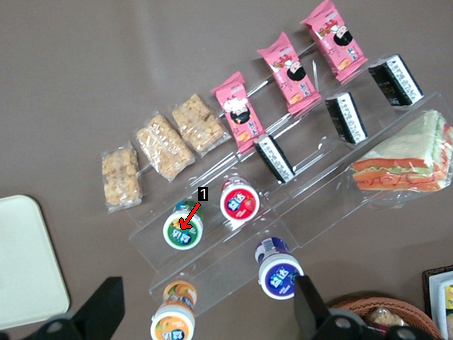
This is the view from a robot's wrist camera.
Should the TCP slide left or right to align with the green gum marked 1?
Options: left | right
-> left
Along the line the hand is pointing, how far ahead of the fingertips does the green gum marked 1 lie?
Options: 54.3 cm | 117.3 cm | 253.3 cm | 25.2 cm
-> 25.2 cm
